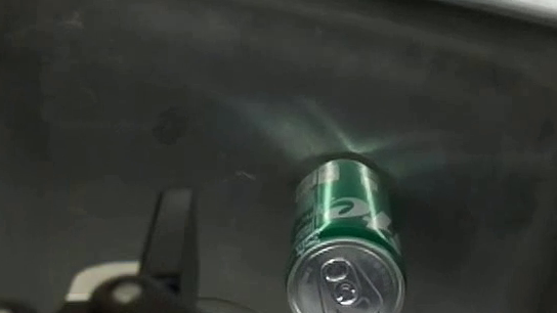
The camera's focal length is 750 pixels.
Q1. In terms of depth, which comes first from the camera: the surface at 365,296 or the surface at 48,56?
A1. surface at 365,296

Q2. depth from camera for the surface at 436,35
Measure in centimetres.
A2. 40.8

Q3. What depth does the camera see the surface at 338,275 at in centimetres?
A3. 36.3

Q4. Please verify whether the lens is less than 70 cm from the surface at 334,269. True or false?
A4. True

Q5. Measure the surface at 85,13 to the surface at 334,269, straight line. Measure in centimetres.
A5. 19.6

